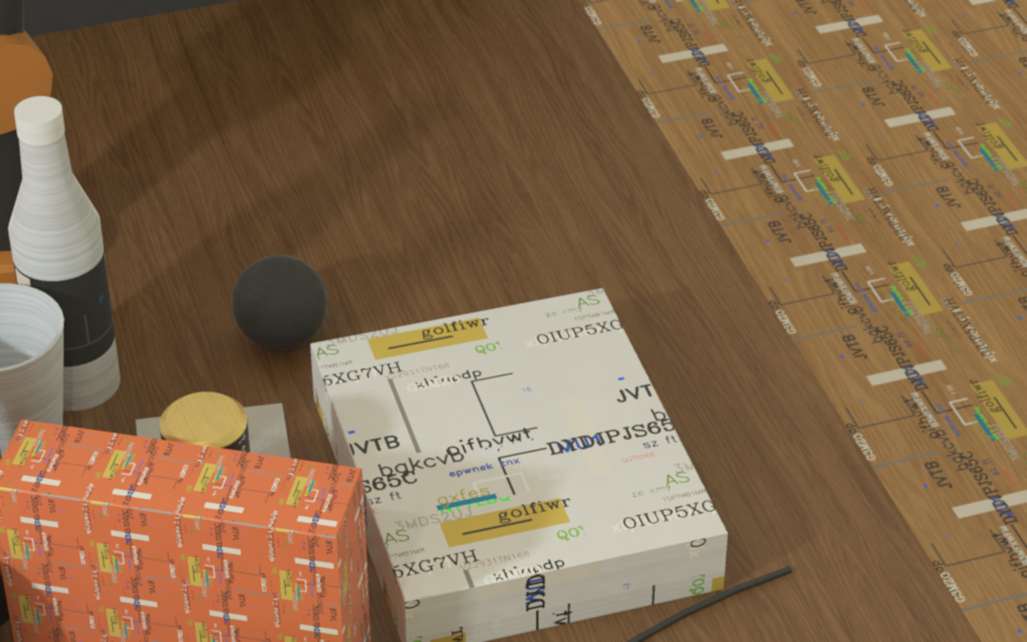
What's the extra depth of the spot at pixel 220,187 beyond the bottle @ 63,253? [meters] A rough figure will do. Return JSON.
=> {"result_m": 0.3}
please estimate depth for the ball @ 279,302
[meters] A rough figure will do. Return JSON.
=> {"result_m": 1.8}
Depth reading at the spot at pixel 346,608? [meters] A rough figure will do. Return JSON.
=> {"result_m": 1.5}
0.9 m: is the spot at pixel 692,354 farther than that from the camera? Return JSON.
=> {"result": true}
